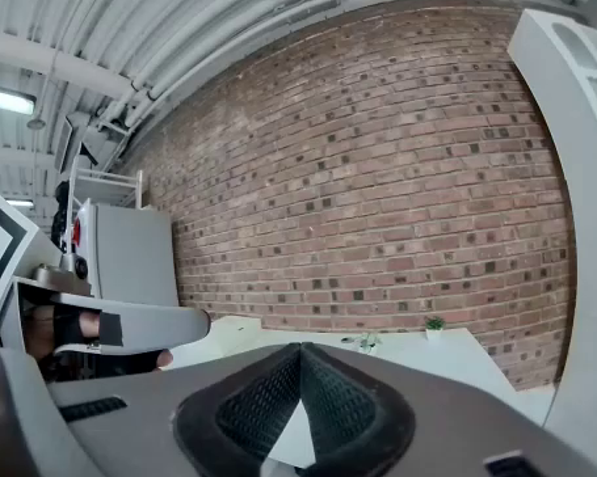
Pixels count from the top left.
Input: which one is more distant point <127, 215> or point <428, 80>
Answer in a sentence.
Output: As for point <127, 215> and point <428, 80>, the farther away is point <127, 215>.
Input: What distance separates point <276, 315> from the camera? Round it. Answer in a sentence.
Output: Relative to the camera, point <276, 315> sits at a depth of 98 cm.
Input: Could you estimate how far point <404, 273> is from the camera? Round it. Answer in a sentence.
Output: The estimated depth of point <404, 273> from the camera is 73 cm.
